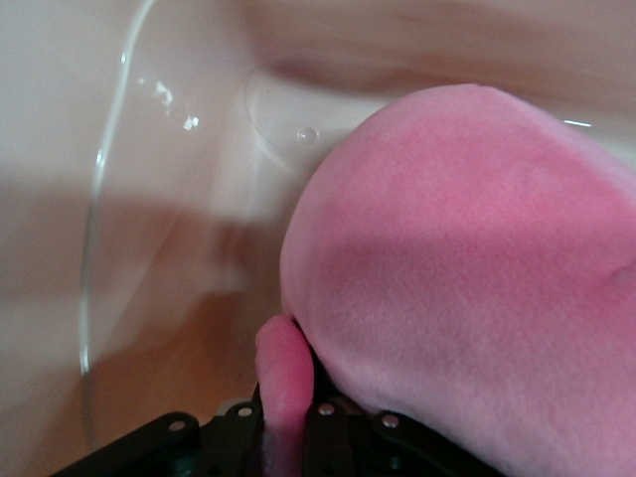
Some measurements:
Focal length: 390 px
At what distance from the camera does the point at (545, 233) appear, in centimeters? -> Approximately 10.3 cm.
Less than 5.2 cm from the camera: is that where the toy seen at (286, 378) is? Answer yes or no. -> No.
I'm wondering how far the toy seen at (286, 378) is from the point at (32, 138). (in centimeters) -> Approximately 11.6 cm.
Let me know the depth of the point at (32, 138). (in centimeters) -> Approximately 12.8 cm.
